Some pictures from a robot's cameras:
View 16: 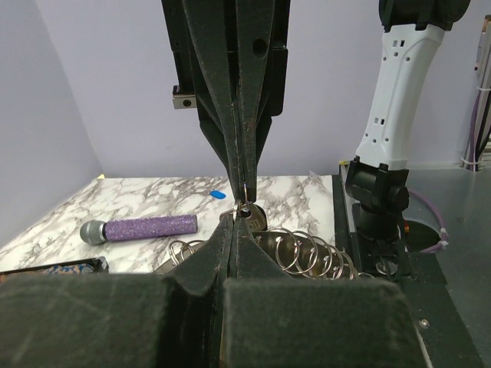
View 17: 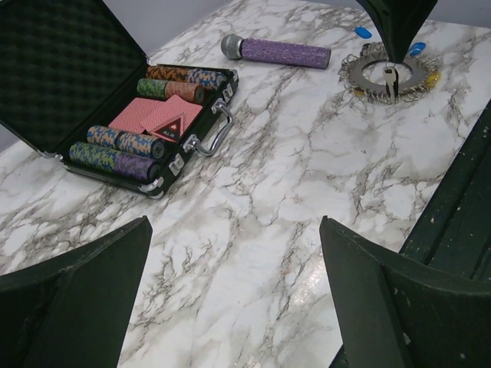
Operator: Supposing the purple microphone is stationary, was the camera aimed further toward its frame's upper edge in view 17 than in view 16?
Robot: no
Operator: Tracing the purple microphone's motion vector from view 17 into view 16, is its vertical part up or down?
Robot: down
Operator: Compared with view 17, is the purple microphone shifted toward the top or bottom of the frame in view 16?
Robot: bottom
